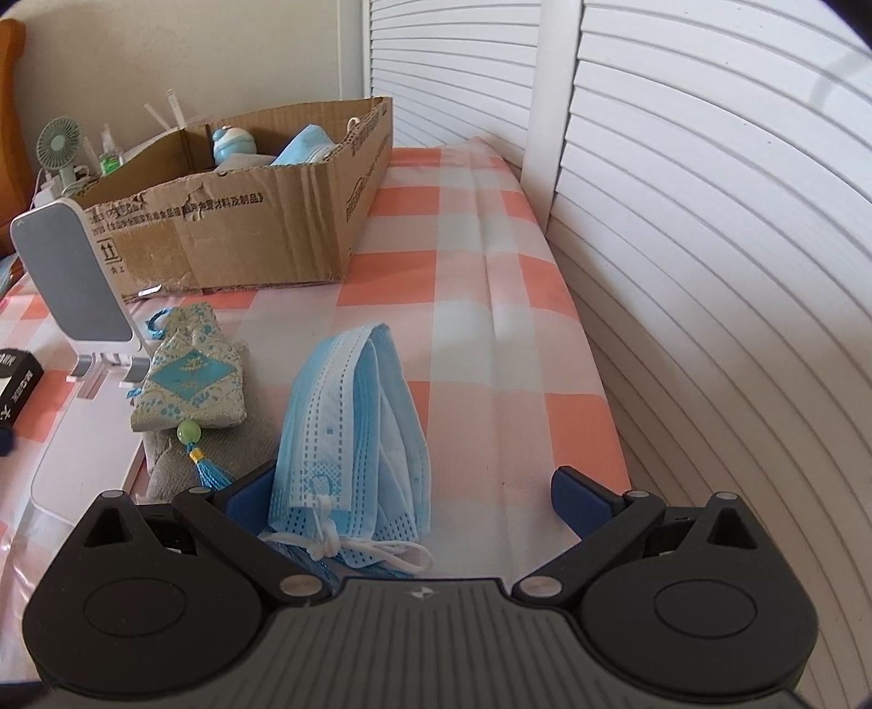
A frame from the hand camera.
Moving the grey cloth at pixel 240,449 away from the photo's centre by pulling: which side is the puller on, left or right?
left
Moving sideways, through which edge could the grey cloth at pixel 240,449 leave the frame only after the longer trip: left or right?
right
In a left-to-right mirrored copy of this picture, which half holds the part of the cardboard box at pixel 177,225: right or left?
right
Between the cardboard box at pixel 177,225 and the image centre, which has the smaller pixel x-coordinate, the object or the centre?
the object
